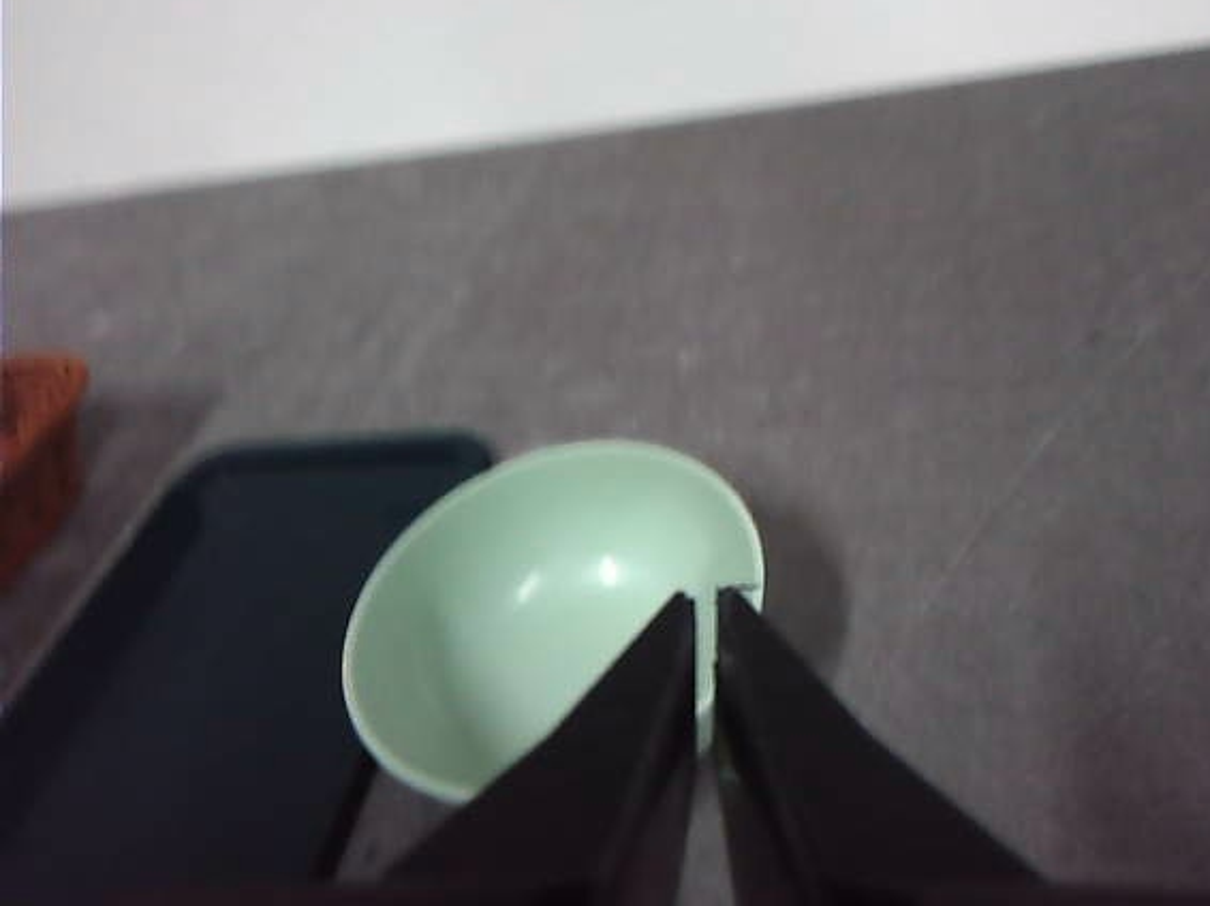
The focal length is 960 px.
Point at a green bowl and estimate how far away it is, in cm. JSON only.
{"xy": [524, 580], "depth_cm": 37.5}
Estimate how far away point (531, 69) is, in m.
0.692
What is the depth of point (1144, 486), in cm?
36.4
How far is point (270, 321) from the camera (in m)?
0.587
